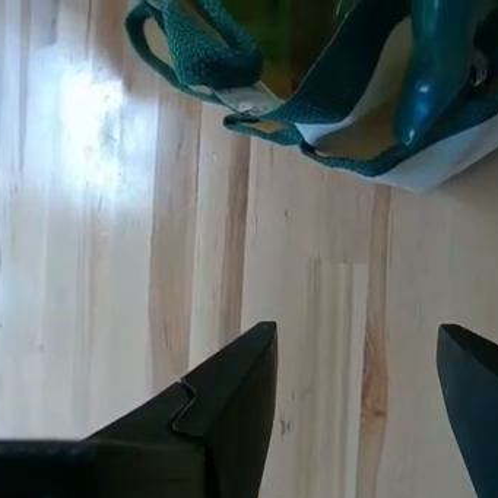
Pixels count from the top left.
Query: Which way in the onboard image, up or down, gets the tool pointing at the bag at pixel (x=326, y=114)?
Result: up
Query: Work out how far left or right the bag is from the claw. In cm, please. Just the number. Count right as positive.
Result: -0.6
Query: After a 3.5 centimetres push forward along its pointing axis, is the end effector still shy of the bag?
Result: yes
